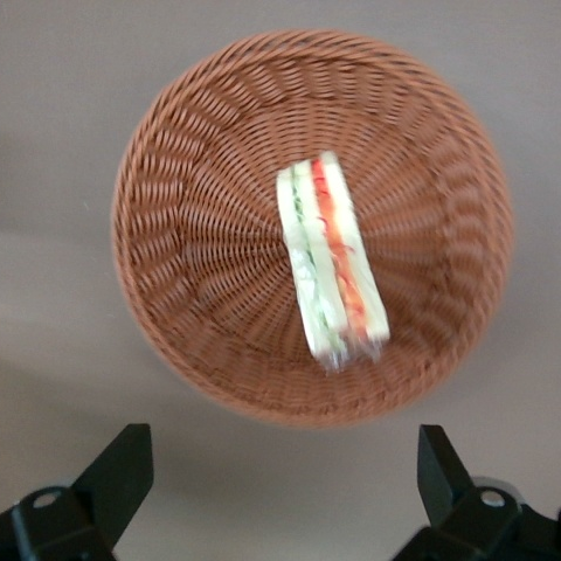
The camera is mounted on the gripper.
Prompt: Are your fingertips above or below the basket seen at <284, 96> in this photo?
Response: In the photo, the fingertips are below the basket seen at <284, 96>.

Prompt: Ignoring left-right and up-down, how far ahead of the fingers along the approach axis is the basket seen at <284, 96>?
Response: Something like 212 mm.

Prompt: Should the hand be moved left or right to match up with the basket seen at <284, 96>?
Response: Left for the basket seen at <284, 96>.

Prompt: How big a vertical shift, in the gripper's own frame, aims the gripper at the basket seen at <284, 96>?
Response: Target offset 165 mm up.

